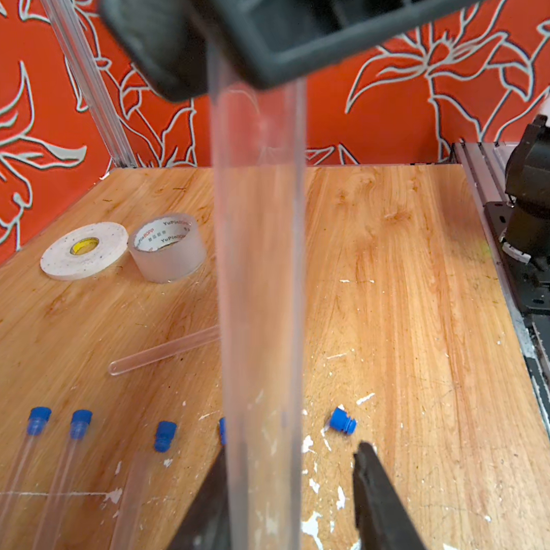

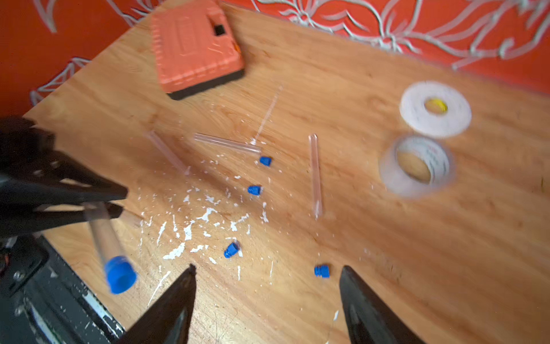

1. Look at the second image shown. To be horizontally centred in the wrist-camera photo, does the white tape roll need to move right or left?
left
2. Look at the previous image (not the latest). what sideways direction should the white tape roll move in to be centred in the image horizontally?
right
